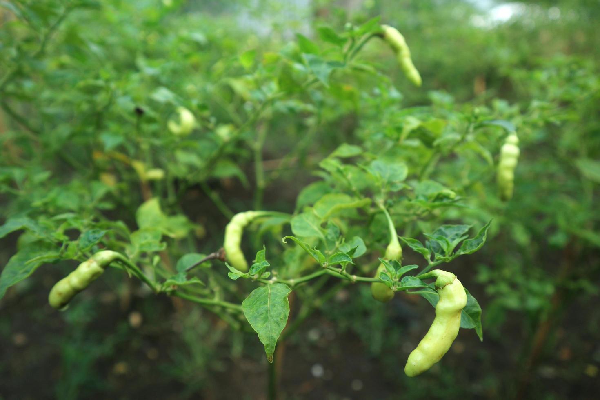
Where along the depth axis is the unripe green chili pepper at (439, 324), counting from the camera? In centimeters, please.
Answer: ~24.2 cm
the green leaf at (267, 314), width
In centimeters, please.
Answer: ~2.2 cm
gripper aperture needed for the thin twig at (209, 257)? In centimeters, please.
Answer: ~0.3 cm
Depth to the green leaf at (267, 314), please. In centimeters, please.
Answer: ~25.1 cm
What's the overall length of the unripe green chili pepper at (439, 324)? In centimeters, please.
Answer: ~4.9 cm
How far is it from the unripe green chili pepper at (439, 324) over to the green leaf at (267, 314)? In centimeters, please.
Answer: ~8.1 cm
